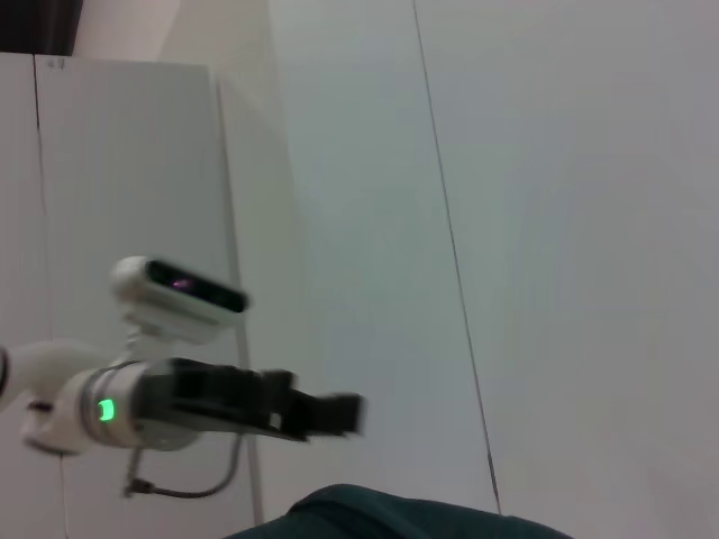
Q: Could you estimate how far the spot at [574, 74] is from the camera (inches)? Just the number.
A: 23.6
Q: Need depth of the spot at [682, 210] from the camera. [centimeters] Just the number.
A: 52.0
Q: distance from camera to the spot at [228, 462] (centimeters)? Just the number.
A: 140.5
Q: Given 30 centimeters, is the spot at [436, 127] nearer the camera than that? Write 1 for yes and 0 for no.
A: 0
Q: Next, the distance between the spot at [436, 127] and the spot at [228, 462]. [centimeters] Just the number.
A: 91.5
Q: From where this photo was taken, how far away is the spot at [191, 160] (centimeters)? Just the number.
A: 148.0
